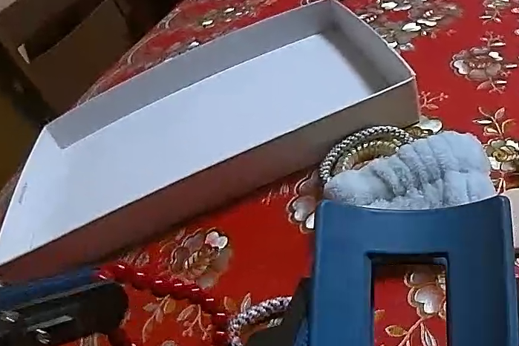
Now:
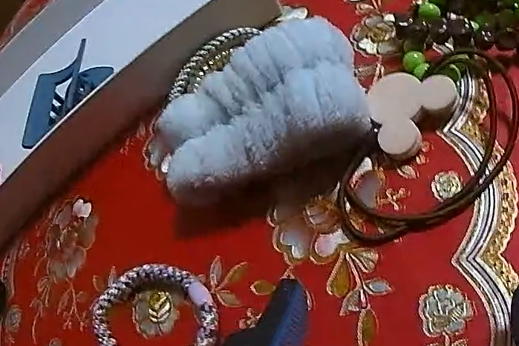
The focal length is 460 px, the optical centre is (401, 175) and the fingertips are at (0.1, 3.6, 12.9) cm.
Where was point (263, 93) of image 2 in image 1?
[425, 184]
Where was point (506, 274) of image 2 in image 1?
out of view
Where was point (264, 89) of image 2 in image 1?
[427, 180]
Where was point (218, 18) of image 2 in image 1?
[369, 113]
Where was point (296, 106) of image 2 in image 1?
[453, 199]
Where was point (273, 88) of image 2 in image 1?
[434, 181]
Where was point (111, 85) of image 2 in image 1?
[264, 147]
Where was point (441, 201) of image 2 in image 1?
out of view
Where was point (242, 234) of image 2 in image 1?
[382, 288]
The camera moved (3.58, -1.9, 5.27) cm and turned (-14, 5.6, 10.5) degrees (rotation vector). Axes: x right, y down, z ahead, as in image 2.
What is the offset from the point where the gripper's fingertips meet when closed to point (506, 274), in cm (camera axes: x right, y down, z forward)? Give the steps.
In image 1: out of view, so can't triangulate
Depth by eye ≈ 14.1 cm
Right of the camera = (x − centre x) × depth / focal length = (506 − 401) × 14.1 / 460 = 3.2 cm
Down from the camera = (y − centre y) × depth / focal length = (274 − 175) × 14.1 / 460 = 3.0 cm
Offset = (right, down, depth) − fingertips = (3.2, 3.0, 14.1) − (0.1, 3.6, 12.9) = (3.1, -0.6, 1.2) cm
Would closing now pinch that exact spot? maybe
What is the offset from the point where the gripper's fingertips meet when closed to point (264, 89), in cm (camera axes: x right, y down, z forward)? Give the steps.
In image 1: (427, 180)
Lens distortion: small
With the camera's turn undone = (427, 180) rotated by (14, -5.6, -10.5) degrees = (372, 65)
Shift in x = 372 − 264 = 108 px
Pixels from centre = 372 − 401 = -29 px
Depth = (focal length × move right − pixels from centre × move ahead) / shift = (460 × 3.58 − (-29) × 5.27) / 108 = (1646.8 − (-152.83)) / 108 = 1799.63 / 108 = 16.7 cm
Right of the camera ≈ -5.2 cm
Down from the camera ≈ -3.3 cm
Offset = (right, down, depth) − fingertips = (-5.2, -3.3, 16.7) − (0.1, 3.6, 12.9) = (-5.3, -6.9, 3.8) cm
Would closing now pinch that exact spot? no
